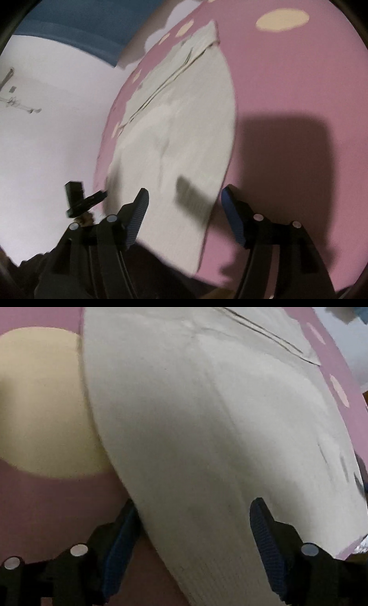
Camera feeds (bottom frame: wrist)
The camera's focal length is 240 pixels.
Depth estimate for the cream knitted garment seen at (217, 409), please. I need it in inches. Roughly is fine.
7 inches
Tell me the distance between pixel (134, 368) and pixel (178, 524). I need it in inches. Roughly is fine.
4 inches
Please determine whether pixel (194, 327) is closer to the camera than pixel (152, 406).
no
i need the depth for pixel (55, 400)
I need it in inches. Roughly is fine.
5 inches
